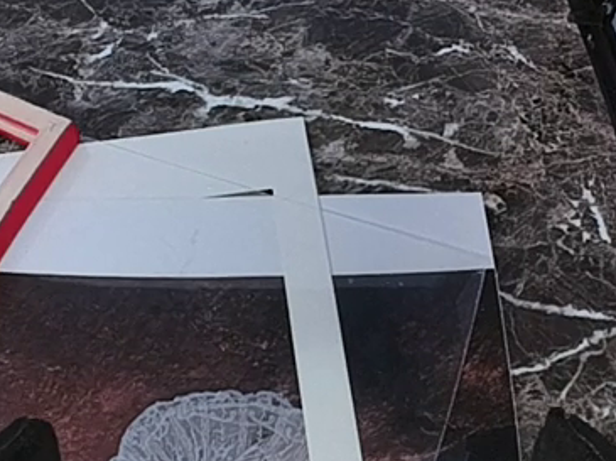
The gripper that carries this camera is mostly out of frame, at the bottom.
The bare marble at 431,78 lies ahead of the gripper tips, along the gripper axis, by 0.311 meters.
The bare marble at 431,78 is positioned to the gripper's right.
